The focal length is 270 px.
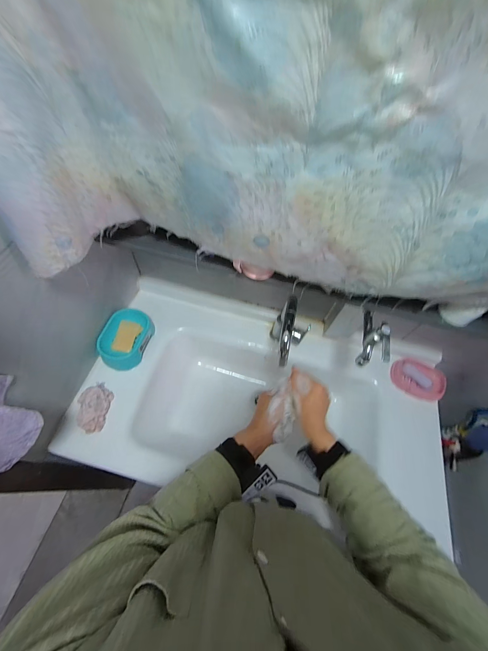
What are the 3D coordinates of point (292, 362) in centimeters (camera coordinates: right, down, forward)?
(14.9, 11.3, 84.4)

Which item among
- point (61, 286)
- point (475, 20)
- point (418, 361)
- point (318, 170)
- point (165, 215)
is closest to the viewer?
point (475, 20)

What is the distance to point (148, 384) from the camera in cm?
74.4

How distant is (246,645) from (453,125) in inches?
18.68

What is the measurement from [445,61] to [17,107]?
0.424 meters

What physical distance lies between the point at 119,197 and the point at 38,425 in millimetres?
411

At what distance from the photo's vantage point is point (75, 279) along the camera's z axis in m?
0.581

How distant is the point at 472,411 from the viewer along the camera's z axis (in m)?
1.056

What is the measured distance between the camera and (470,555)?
3.578 feet

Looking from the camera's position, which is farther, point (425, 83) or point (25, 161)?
point (25, 161)

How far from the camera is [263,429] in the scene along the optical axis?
47.0cm

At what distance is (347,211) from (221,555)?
1.389 feet

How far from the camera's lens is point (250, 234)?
1.353 ft

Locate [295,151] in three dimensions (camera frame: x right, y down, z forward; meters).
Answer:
(0.059, -0.199, 0.314)

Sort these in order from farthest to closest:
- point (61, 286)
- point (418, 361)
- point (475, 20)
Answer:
point (418, 361) → point (61, 286) → point (475, 20)

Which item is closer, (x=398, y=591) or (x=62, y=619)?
(x=62, y=619)

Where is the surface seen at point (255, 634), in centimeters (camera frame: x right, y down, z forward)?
(0.9, 24.1, 21.4)

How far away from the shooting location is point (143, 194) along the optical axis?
0.436 metres

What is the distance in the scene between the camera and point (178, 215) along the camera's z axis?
43.9 centimetres

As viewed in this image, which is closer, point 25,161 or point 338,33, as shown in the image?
point 338,33

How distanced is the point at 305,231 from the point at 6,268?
46.4 centimetres

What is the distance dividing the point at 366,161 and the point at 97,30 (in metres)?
0.307

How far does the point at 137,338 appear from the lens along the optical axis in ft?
2.447
